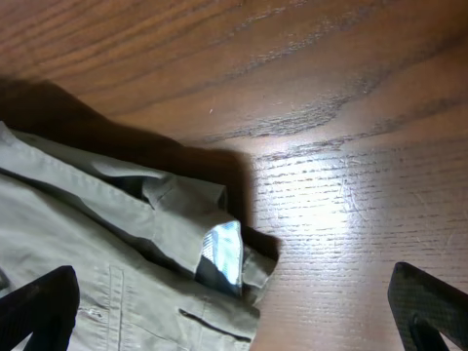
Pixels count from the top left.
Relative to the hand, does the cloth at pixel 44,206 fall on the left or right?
left
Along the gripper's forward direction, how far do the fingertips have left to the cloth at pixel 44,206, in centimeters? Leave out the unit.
11.1
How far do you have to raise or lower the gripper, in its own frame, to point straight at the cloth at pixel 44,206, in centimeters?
down 3.6
